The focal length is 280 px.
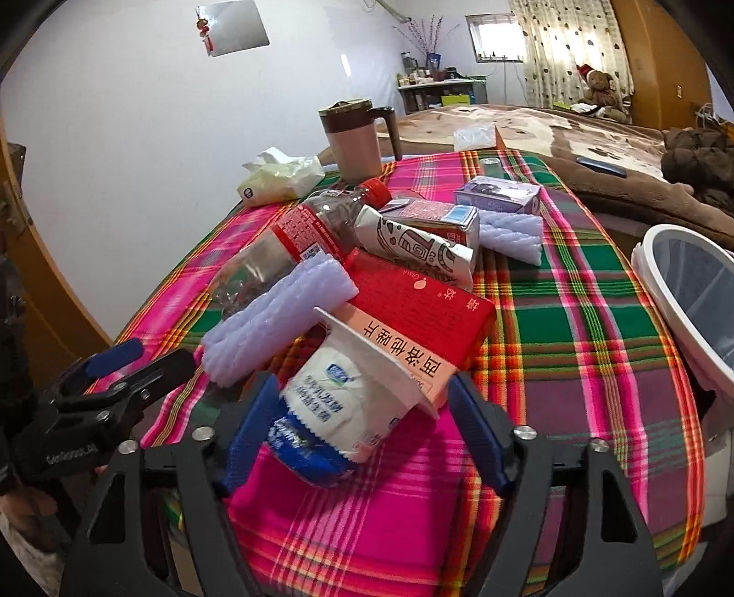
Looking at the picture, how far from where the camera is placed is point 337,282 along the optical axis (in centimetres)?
16.0

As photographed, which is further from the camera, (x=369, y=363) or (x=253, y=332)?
(x=253, y=332)

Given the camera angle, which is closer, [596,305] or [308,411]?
[308,411]

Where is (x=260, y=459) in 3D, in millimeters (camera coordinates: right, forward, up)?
(-54, 130, -83)

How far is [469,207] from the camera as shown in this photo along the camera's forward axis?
0.18m

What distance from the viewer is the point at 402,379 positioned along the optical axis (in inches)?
4.08

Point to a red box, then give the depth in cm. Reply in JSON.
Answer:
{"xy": [413, 312], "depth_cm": 14.6}

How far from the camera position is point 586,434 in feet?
0.31

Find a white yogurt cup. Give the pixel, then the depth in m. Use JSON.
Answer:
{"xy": [349, 404], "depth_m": 0.103}

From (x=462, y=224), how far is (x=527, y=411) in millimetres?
115

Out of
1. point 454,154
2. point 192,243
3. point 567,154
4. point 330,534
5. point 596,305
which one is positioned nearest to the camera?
point 330,534

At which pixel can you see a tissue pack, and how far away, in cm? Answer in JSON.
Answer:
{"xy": [280, 177], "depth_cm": 41.2}

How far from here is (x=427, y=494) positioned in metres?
0.10

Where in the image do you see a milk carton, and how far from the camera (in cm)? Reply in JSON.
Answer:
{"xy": [441, 216], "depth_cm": 17.5}

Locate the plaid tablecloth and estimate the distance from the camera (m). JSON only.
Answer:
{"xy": [574, 322], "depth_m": 0.143}

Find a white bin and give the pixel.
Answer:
[688,285]

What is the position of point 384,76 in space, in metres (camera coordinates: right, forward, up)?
(0.208, 1.803, 1.919)

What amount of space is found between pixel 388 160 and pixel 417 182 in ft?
0.45

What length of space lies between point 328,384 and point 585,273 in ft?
0.68

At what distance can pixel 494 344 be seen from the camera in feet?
0.50

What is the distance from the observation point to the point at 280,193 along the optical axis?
0.43m

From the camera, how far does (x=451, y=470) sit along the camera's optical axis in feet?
0.35

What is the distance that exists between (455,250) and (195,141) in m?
1.37
